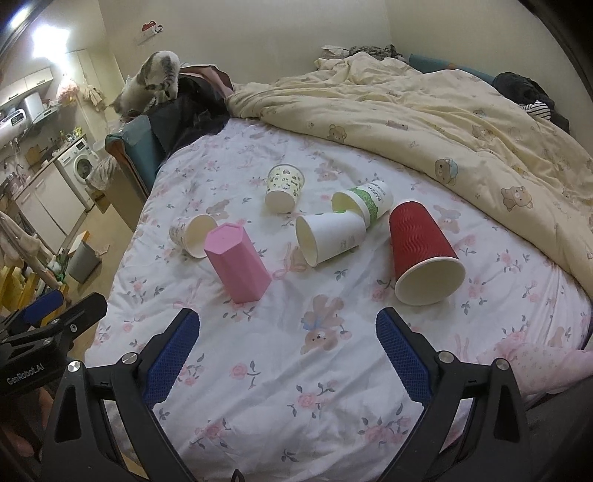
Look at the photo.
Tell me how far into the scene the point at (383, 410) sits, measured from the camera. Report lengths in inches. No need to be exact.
Around 6in.
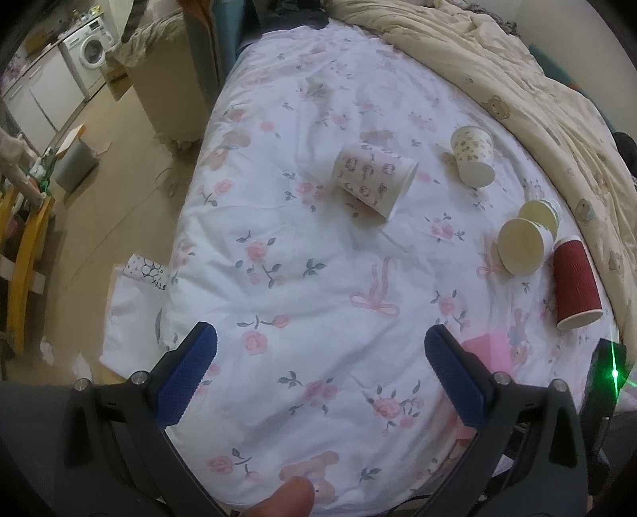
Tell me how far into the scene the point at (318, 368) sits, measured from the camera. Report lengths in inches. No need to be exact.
Around 7in.
